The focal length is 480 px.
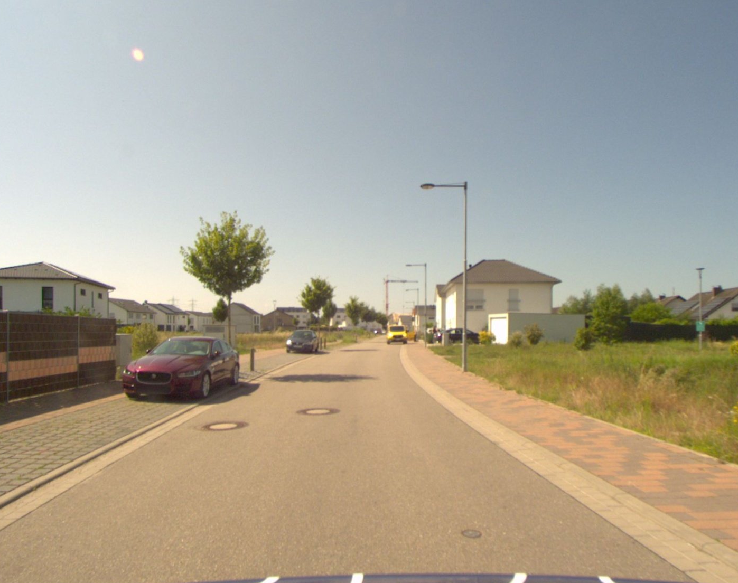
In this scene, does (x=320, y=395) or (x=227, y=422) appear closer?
(x=227, y=422)

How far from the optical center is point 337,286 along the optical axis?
36021 millimetres

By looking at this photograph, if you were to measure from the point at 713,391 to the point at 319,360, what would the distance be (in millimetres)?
16457

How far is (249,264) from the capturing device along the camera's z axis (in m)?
16.2

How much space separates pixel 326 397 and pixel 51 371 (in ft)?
21.2

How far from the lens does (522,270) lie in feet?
157

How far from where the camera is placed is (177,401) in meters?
11.2

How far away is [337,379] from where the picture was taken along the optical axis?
15991mm

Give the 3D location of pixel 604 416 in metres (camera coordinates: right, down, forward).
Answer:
(4.05, 2.16, 8.19)

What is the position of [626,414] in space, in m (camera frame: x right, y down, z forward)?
(4.42, 2.12, 8.19)

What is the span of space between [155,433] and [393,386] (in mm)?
7325

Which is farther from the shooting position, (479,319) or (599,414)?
(479,319)

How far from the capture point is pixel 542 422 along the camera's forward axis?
8160 mm

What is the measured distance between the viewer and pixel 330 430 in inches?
313

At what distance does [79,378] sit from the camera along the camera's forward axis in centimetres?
1207

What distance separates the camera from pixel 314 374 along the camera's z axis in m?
18.1

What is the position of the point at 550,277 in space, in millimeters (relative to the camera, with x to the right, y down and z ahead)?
(16998, -1194, 45558)

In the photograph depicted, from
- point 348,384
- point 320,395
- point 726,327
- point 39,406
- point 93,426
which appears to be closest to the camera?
point 93,426

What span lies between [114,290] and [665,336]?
188ft

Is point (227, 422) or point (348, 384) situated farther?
point (348, 384)

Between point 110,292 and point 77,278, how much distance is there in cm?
1098

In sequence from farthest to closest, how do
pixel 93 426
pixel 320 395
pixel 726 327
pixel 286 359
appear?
1. pixel 726 327
2. pixel 286 359
3. pixel 320 395
4. pixel 93 426

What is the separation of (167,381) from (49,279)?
43.3 metres
